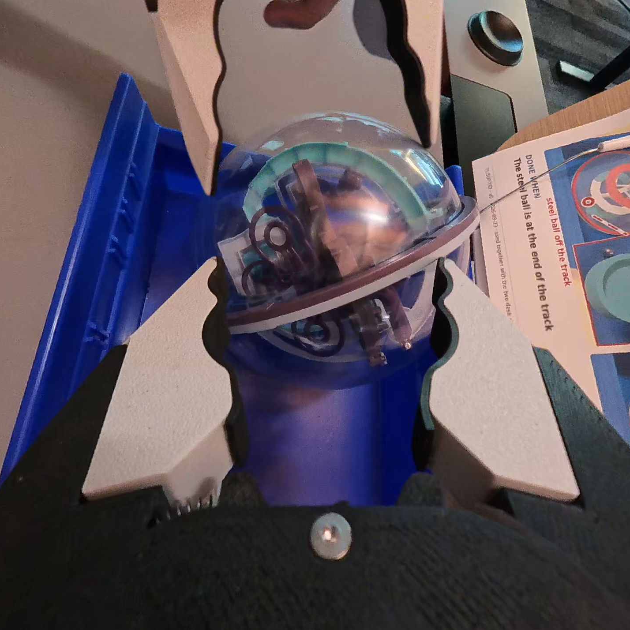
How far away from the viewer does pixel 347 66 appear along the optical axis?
367mm

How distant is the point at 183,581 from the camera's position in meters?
0.049

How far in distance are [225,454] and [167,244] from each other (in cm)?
23.1

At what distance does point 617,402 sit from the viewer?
170mm

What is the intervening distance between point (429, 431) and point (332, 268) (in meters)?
0.080

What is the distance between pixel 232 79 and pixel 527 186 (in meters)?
0.277

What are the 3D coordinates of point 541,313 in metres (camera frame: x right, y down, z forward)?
(0.128, -0.002, 0.195)

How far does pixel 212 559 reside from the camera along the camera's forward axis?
0.166ft

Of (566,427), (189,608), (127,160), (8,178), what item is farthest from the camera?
(8,178)

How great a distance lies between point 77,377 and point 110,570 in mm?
150

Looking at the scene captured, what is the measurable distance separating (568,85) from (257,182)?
245.7 centimetres

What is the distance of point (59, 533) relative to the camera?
0.190 ft

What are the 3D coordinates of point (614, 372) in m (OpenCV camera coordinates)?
(0.150, 0.028, 0.173)

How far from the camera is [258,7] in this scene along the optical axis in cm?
35.0

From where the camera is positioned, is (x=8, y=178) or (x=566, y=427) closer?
(x=566, y=427)

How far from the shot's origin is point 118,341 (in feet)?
0.695

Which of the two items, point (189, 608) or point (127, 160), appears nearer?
point (189, 608)

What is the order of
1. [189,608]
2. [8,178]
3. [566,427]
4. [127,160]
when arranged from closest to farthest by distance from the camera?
[189,608], [566,427], [127,160], [8,178]

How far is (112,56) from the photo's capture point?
293 millimetres

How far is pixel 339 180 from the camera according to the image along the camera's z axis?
5.86 inches

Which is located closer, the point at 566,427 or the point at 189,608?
the point at 189,608

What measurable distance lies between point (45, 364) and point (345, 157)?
14.9cm

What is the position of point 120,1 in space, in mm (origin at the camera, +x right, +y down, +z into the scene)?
(-175, -284, 307)
